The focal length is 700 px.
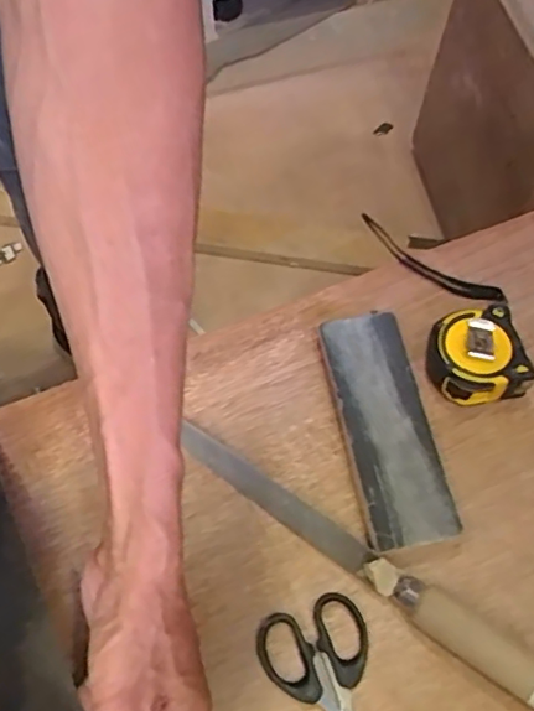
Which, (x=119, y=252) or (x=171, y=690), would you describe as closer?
(x=119, y=252)

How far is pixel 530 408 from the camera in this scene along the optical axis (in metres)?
0.522

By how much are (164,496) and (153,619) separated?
0.059 metres

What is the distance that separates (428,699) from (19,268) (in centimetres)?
85.4

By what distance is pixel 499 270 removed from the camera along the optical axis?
1.993 ft

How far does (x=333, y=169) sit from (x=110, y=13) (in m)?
0.982

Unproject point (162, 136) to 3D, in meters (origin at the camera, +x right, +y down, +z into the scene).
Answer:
(-0.040, -0.085, 0.276)

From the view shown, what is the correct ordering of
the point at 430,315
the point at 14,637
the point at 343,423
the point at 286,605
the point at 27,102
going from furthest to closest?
the point at 430,315, the point at 343,423, the point at 286,605, the point at 14,637, the point at 27,102

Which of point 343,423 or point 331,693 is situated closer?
point 331,693

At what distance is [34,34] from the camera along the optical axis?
262mm

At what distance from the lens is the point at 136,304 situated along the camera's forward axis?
29.8 centimetres

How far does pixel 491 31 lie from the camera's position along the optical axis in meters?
0.887

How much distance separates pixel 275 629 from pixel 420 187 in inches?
35.99

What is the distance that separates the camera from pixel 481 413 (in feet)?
1.682

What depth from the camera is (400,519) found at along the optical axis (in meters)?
0.448

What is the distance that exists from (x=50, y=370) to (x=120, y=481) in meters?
0.673

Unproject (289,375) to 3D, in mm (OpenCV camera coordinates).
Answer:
(17, 16, 532)

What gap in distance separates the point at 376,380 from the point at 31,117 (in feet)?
1.004

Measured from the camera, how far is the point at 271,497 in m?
0.464

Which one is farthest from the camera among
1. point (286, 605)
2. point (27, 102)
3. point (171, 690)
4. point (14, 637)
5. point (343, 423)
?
point (343, 423)

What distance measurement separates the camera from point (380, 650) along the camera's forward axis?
1.392ft

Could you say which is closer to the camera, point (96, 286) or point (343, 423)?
point (96, 286)

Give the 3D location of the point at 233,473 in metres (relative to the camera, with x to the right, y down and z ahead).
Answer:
(-0.023, 0.081, 0.476)
